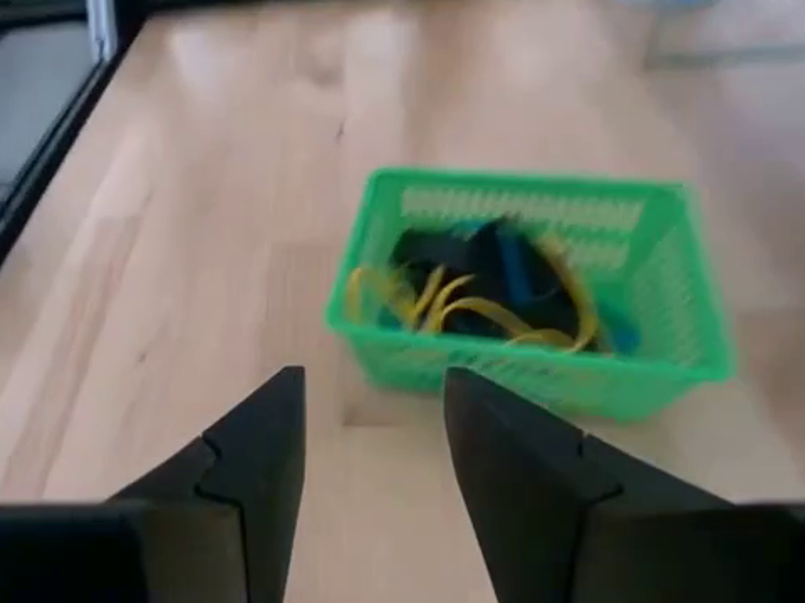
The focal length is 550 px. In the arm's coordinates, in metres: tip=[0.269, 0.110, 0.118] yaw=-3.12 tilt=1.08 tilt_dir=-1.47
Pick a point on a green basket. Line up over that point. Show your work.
Green basket: pixel (623, 225)
Spot straight below the gripper: (408, 576)
Error right in the picture ~ 0.121 m
Error up in the picture ~ 0.149 m
Picture right, in the arm's axes = (cos(yaw), sin(yaw)) = (cos(-3.12), sin(-3.12)) = (-1.000, -0.022)
Picture up, in the arm's axes = (-sin(yaw), cos(yaw)) = (0.022, -1.000)
Move = error right * picture right + error up * picture up = 0.121 * (-1.000, -0.022) + 0.149 * (0.022, -1.000) = (-0.118, -0.152) m
New position = tip + move = (0.269, 0.110) + (-0.118, -0.152) = (0.151, -0.042) m
Length of the move = sqrt((-0.118)**2 + (-0.152)**2) = 0.192 m
Lined up before moving (within 0.02 m)? 0.192 >= 0.02, so no
